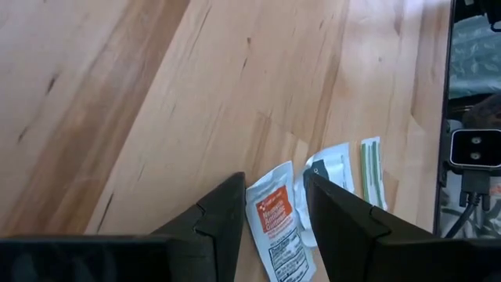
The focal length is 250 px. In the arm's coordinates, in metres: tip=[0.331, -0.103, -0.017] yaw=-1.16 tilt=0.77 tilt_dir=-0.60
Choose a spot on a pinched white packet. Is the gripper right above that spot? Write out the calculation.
Pinched white packet: at (286, 255)
Spot straight below the gripper: (256, 184)
Gap right in the picture ≈ 0.019 m
Gap up in the picture ≈ -0.038 m
Picture right, in the arm's axes = (cos(yaw), sin(yaw)) = (cos(-1.16), sin(-1.16)) = (0.399, -0.917)
Picture up, in the arm's axes = (-sin(yaw), cos(yaw)) = (0.917, 0.399)
Move = gap right × picture right + gap up × picture up = 0.019 × (0.399, -0.917) + (-0.038) × (0.917, 0.399) = (-0.027, -0.033) m
New position = tip + move = (0.331, -0.103) + (-0.027, -0.033) = (0.304, -0.136) m
Distance to move = √((-0.027)² + (-0.033)²) = 0.043 m
Lined up (within 0.02 m)? 0.043 ≥ 0.02, so no
